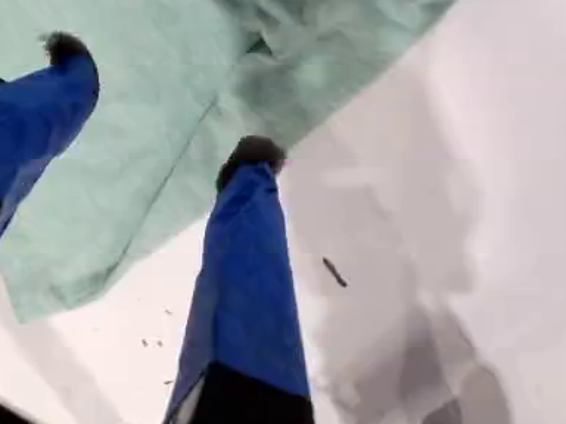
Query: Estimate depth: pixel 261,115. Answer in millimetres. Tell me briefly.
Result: Along the camera's viewing axis, pixel 261,115 is 275 millimetres out.
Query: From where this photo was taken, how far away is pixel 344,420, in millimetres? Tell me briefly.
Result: Seen from the camera, pixel 344,420 lies at a depth of 346 millimetres.
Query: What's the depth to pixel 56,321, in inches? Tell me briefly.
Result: In this image, the depth of pixel 56,321 is roughly 14.5 inches.
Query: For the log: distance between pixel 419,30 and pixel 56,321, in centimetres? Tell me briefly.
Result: The straight-line distance between pixel 419,30 and pixel 56,321 is 23.7 centimetres.
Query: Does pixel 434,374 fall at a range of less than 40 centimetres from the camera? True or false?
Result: True
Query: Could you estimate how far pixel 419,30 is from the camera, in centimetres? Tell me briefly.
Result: Looking through the camera, pixel 419,30 is about 24.3 centimetres away.
